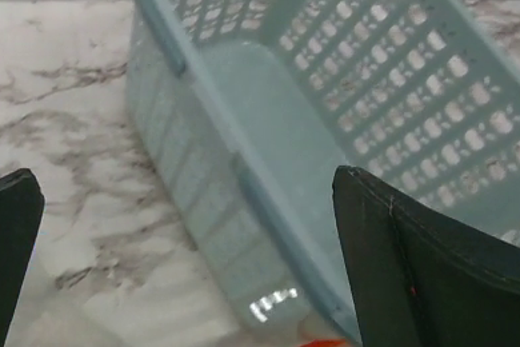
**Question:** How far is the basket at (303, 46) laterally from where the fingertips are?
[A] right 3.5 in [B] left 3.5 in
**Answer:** A

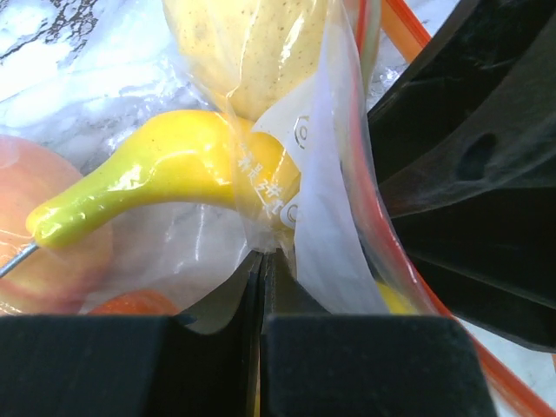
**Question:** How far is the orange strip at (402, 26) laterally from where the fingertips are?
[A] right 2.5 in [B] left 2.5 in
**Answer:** A

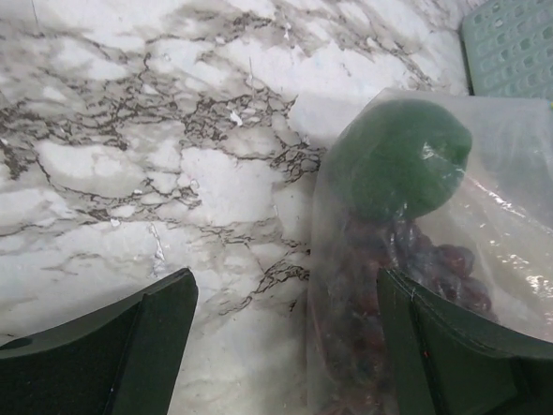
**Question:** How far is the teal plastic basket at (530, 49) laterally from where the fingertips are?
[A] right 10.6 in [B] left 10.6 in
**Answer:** A

